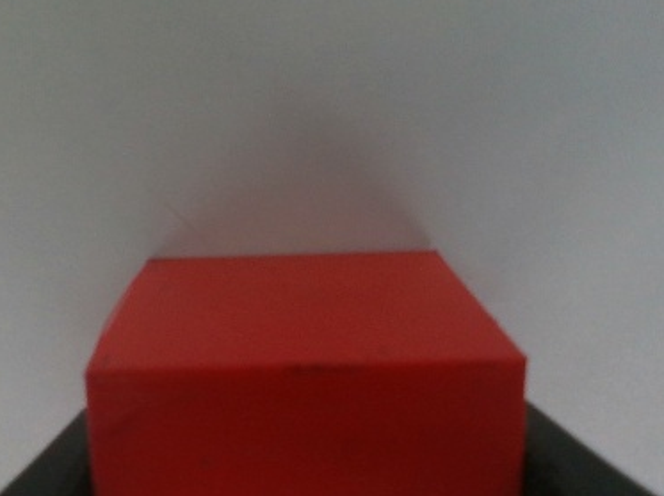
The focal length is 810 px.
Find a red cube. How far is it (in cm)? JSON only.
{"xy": [307, 406], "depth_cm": 9.3}
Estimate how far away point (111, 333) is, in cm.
10.4
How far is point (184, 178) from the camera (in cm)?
13.1
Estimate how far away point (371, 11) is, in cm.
12.6
